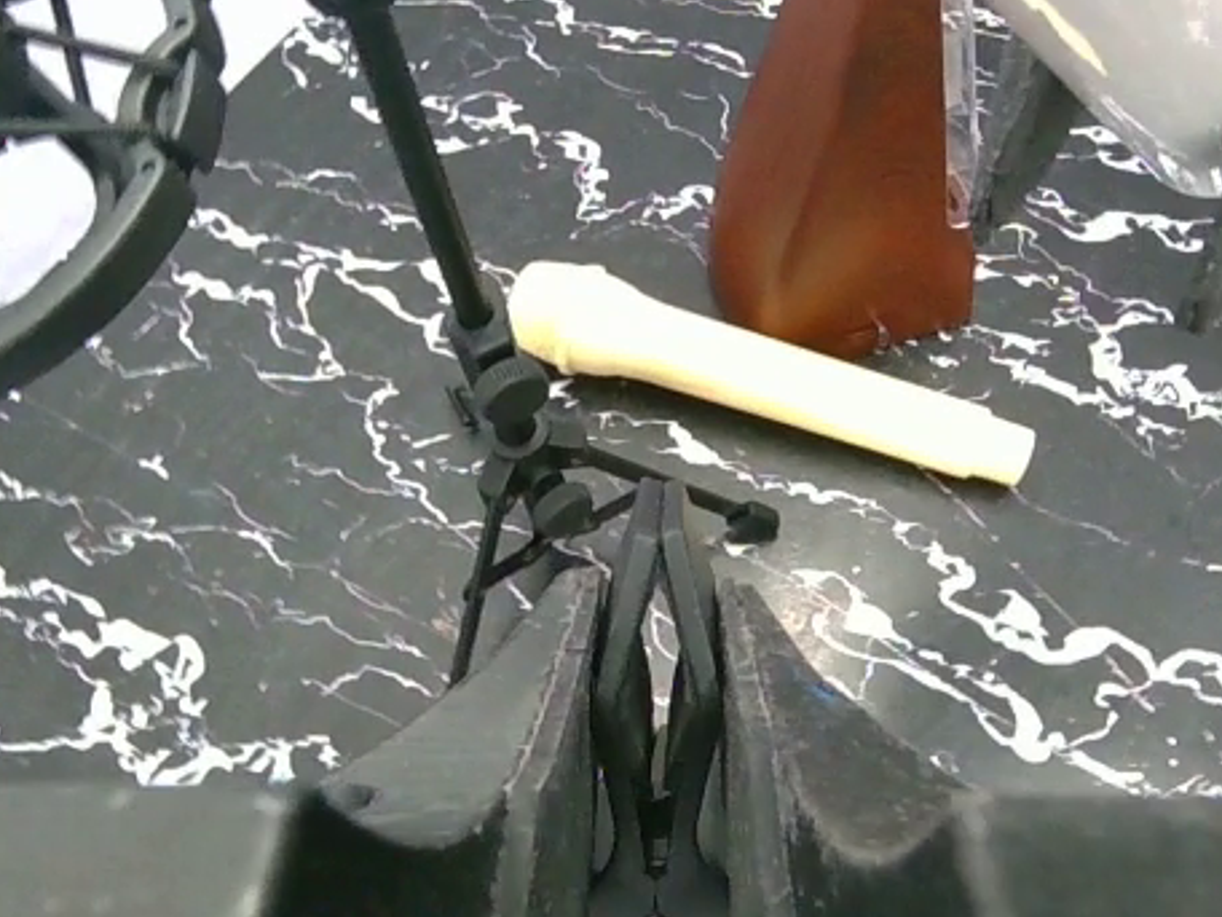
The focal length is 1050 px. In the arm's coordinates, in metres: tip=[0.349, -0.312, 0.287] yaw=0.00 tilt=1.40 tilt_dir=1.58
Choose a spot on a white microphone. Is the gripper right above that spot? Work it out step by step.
White microphone: pixel (590, 325)
Going straight down, the gripper lands at: (661, 603)
Error right in the image ≈ -0.043 m
Error up in the image ≈ 0.226 m
Image right, in the arm's axes = (cos(yaw), sin(yaw)) = (cos(0.00), sin(0.00)) = (1.000, 0.000)
Image up, in the arm's axes = (-sin(yaw), cos(yaw)) = (0.000, 1.000)
Move = error right × image right + error up × image up = -0.043 × (1.000, 0.000) + 0.226 × (0.000, 1.000) = (-0.043, 0.226) m
Goal = tip + move = (0.349, -0.312) + (-0.043, 0.226) = (0.306, -0.086) m
Distance to move = √((-0.043)² + 0.226²) = 0.230 m
Lined up (within 0.02 m)? 0.230 ≥ 0.02, so no
